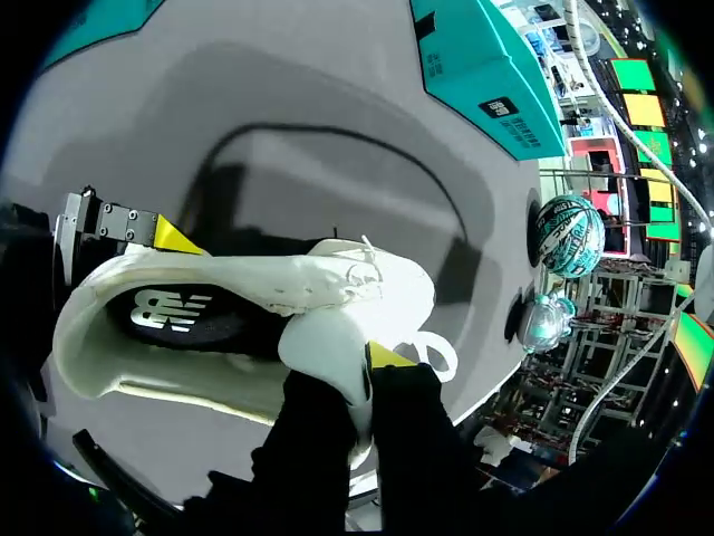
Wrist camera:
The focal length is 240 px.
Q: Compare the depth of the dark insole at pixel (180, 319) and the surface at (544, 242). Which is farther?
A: the surface at (544, 242)
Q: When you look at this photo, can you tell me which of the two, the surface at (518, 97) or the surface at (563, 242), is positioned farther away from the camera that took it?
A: the surface at (563, 242)
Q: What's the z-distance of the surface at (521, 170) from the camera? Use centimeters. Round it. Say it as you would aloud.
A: forty-eight centimetres
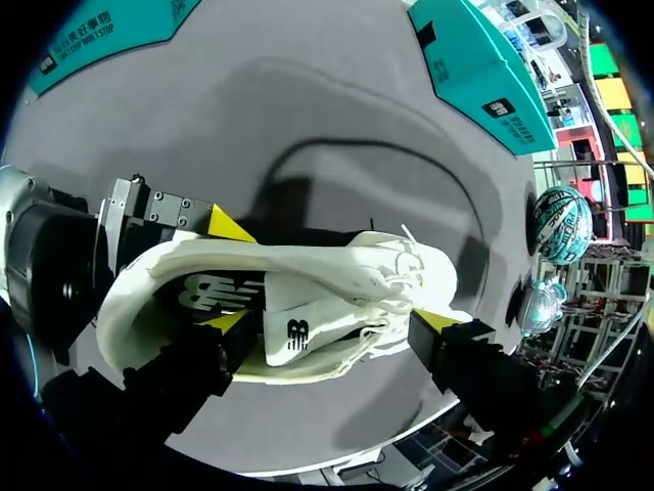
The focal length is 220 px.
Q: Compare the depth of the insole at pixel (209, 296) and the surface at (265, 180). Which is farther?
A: the surface at (265, 180)
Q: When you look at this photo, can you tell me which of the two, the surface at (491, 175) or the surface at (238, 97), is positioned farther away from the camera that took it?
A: the surface at (491, 175)
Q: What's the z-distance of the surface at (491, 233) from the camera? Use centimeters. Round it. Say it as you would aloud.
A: thirty-three centimetres
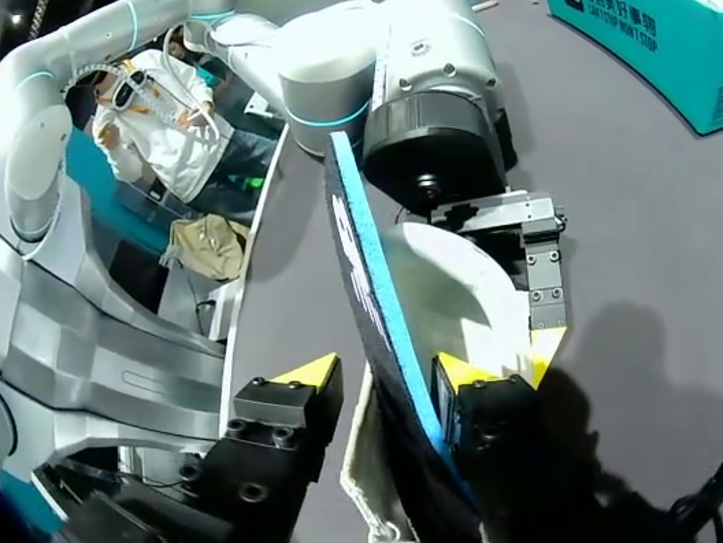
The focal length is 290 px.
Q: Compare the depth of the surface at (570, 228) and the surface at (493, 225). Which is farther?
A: the surface at (570, 228)
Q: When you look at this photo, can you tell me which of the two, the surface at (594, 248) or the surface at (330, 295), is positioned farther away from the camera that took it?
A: the surface at (330, 295)
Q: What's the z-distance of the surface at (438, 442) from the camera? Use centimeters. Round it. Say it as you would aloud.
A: eight centimetres
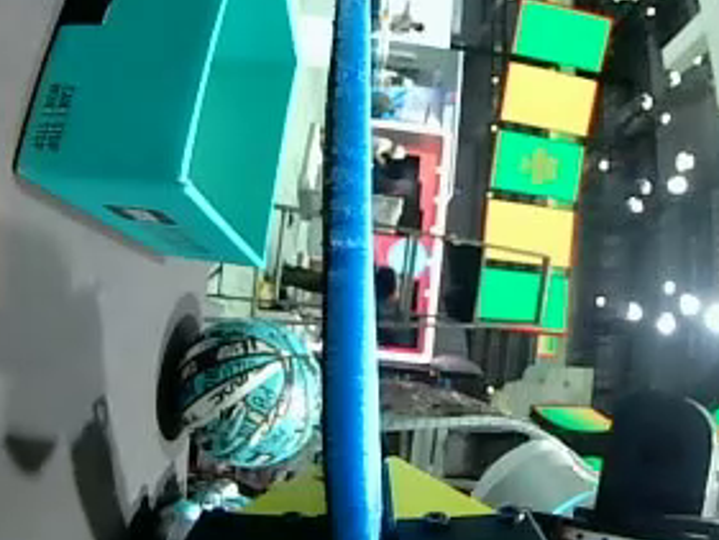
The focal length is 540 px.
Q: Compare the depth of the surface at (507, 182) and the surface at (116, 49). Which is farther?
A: the surface at (507, 182)
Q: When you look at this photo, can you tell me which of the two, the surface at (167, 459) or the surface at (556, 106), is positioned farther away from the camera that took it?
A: the surface at (556, 106)
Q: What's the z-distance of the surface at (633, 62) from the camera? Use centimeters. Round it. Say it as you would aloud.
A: six hundred forty-four centimetres
